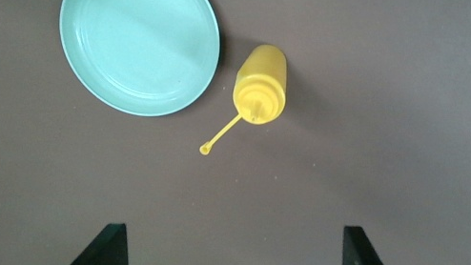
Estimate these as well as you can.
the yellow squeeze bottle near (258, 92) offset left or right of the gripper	9 mm to the right
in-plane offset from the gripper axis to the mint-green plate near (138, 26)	141 mm to the left, 116 mm up
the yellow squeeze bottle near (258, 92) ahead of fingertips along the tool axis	164 mm
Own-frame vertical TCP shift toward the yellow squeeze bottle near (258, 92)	up
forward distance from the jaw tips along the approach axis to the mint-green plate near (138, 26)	313 mm
